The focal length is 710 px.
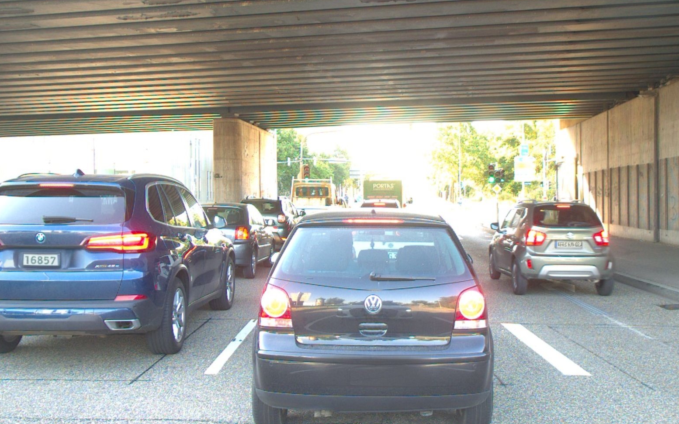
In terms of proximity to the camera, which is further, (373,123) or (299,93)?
(373,123)

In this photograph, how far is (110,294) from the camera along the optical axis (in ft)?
20.5

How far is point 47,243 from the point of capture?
628cm

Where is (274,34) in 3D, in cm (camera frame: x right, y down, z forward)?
(-146, -379, 1574)

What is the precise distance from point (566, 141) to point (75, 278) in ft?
101

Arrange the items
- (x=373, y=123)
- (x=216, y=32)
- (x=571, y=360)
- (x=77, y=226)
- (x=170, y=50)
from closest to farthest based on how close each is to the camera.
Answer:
(x=77, y=226) → (x=571, y=360) → (x=216, y=32) → (x=170, y=50) → (x=373, y=123)

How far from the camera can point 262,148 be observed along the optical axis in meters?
35.0

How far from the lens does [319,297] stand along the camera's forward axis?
4.31 m

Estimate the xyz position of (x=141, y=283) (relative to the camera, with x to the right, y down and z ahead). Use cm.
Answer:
(-177, 61, 640)

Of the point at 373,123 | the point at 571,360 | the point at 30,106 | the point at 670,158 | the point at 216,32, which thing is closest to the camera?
the point at 571,360

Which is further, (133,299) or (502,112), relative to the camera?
(502,112)

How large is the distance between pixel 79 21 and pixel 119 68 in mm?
5536

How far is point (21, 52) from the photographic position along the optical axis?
17.3 metres

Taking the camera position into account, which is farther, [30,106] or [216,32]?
[30,106]

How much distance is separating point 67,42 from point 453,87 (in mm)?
12528

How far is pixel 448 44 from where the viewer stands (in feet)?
55.8

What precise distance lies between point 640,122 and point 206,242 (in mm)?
18703

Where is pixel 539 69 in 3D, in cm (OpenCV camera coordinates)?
(582, -396, 2032)

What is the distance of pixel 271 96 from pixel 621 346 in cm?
1981

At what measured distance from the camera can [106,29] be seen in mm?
15340

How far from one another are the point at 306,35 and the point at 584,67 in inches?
353

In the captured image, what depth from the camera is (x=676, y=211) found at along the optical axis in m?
20.1

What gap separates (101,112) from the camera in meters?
29.8
